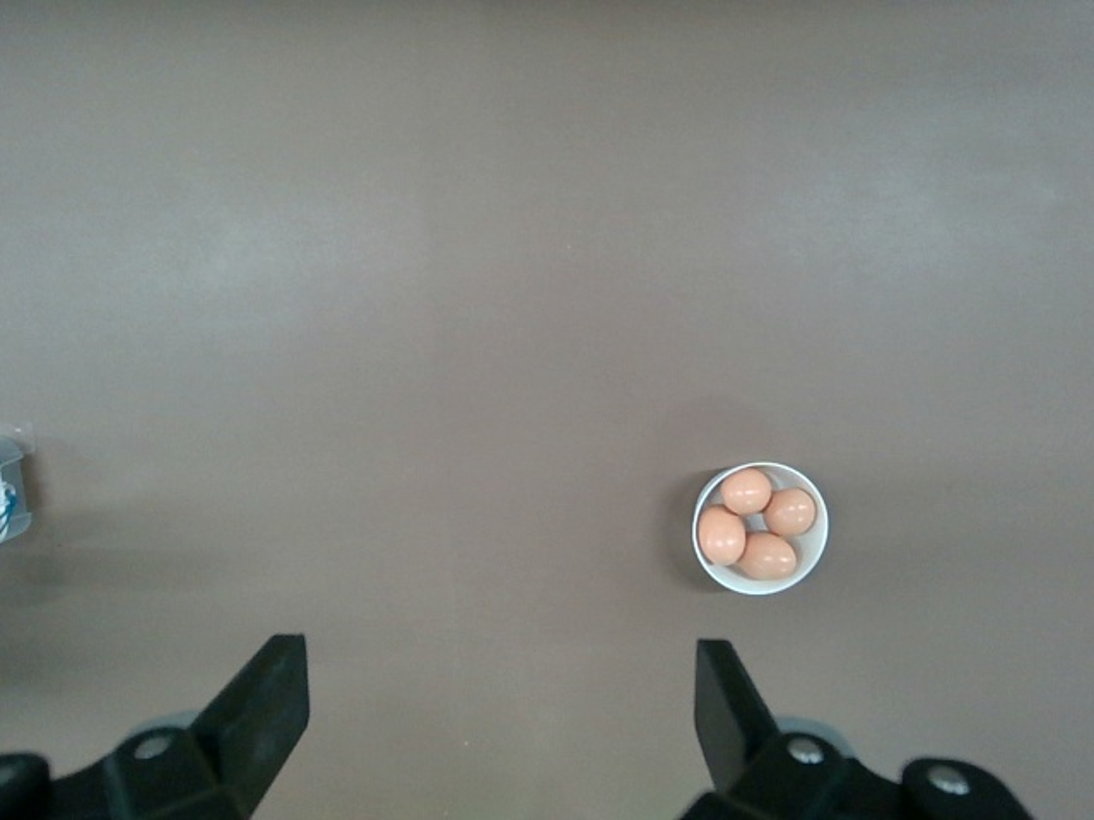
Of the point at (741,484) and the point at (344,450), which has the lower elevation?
It's the point at (344,450).

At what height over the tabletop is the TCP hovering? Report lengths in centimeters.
The tips are 44.3 centimeters up.

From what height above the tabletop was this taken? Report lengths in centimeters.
The camera is at 59.9 centimeters.

